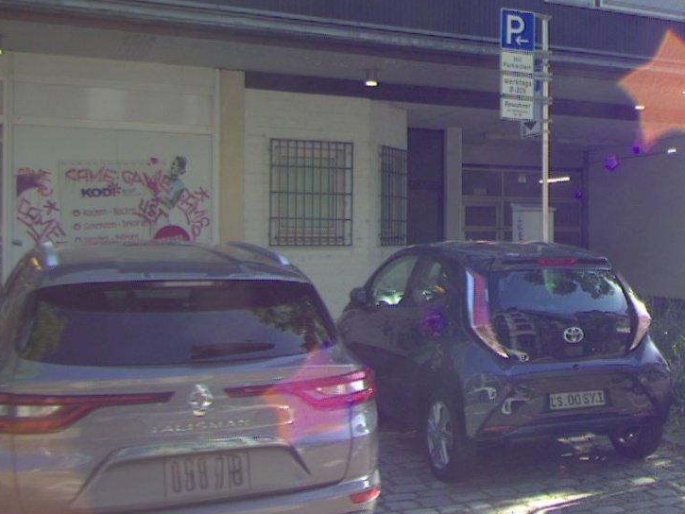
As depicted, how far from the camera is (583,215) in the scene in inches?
832

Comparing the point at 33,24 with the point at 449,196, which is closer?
the point at 33,24

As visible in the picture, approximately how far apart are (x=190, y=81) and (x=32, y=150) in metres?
2.10

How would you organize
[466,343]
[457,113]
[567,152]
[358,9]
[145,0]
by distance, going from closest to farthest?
[466,343], [145,0], [358,9], [457,113], [567,152]

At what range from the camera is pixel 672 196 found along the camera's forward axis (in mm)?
17939

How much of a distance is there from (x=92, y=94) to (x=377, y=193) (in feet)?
13.5

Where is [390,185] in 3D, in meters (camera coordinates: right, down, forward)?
(0.78, -1.09, 14.91)

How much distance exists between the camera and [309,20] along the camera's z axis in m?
13.6

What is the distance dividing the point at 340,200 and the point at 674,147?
7796mm

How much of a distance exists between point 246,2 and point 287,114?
5.16 ft

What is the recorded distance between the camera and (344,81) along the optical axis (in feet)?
45.5

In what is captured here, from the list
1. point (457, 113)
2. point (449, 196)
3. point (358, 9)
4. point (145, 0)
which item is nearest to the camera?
point (145, 0)

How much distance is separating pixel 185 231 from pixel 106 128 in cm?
162

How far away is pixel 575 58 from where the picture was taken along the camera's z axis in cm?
1254

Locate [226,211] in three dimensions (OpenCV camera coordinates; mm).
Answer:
(-1527, -609, 13384)

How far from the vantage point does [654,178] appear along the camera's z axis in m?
18.5

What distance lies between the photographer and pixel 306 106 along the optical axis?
44.9 ft

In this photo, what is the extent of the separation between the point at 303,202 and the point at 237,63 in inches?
82.3

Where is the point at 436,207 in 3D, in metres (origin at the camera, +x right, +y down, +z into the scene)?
(1.78, -0.88, 17.36)

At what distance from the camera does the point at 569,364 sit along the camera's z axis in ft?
19.4

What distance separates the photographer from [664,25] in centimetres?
1562

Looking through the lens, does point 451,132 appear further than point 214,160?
Yes
